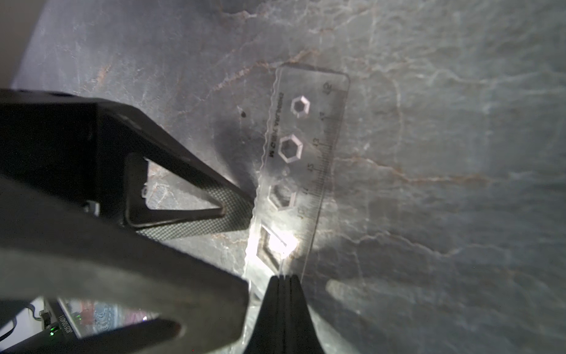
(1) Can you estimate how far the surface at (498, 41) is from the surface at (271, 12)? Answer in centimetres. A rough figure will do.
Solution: 8
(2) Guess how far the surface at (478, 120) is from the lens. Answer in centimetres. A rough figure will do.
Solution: 6
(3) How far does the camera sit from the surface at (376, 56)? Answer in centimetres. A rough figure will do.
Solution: 8
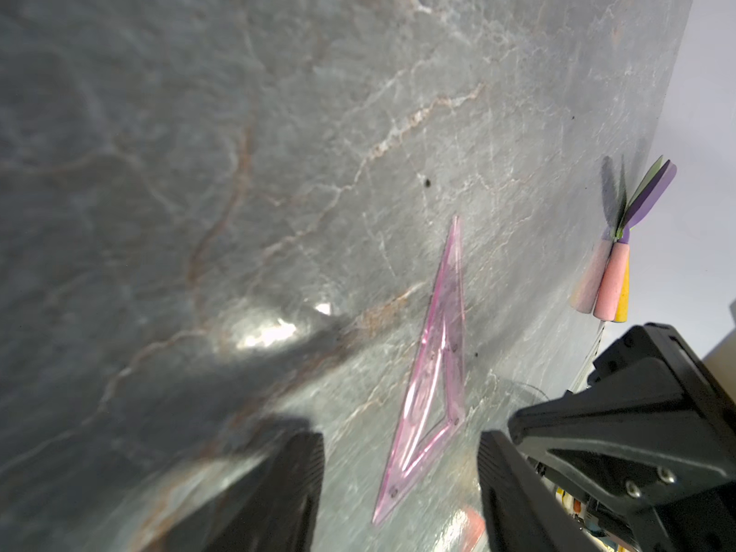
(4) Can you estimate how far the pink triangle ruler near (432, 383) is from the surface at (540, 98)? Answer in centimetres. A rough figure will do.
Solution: 14
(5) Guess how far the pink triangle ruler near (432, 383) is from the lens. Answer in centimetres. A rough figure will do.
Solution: 14
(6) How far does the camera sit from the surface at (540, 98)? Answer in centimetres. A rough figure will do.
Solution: 14
